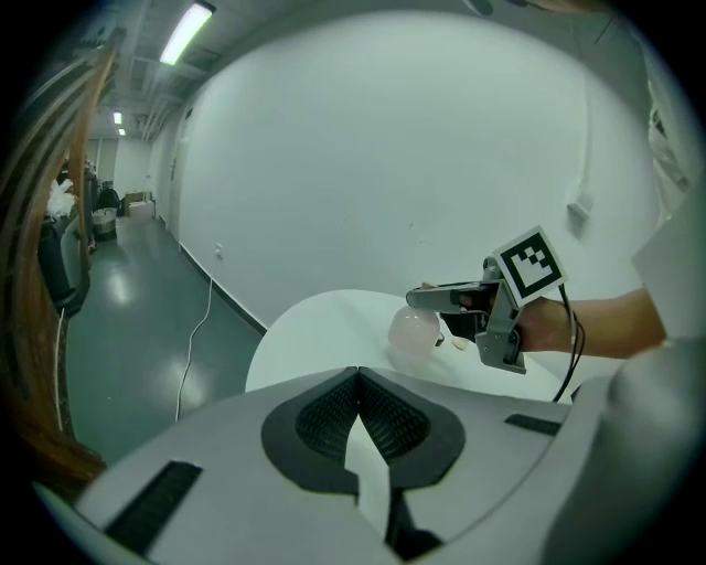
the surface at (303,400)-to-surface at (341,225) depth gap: 56.7 cm
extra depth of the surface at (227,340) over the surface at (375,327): 62.5 cm
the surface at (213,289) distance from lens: 124.3 cm
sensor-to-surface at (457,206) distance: 45.9 cm
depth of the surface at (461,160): 40.8 cm
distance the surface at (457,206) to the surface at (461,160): 15.8 cm
